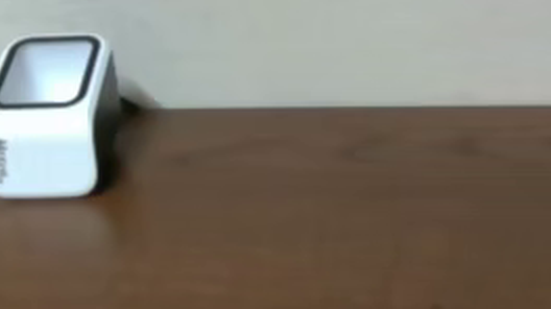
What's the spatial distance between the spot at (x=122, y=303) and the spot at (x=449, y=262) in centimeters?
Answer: 19.3 cm.
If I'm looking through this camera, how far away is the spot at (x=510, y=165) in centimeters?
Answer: 50.1 cm.
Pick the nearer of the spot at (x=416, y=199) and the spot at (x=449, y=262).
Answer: The spot at (x=449, y=262).
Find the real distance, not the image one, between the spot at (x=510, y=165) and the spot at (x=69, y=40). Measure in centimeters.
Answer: 35.0 cm.
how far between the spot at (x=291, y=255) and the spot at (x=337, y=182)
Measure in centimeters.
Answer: 9.5 cm.
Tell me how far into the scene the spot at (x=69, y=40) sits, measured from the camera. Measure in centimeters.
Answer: 53.8 cm.
